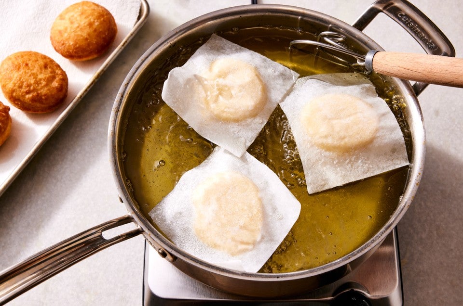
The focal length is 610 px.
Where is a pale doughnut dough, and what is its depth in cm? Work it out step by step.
Location: (227, 212)
Edges: (220, 173), (236, 254)
Apparent size = √((236 − 220)² + (254 − 173)²) = 83 px
Real size ≈ 7.5 cm
Distance = focal length × real size ÷ apparent size = 610 × 7.5 ÷ 83 = 55.1 cm
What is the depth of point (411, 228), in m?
0.637
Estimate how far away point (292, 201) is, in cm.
56.4
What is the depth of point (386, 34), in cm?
72.5
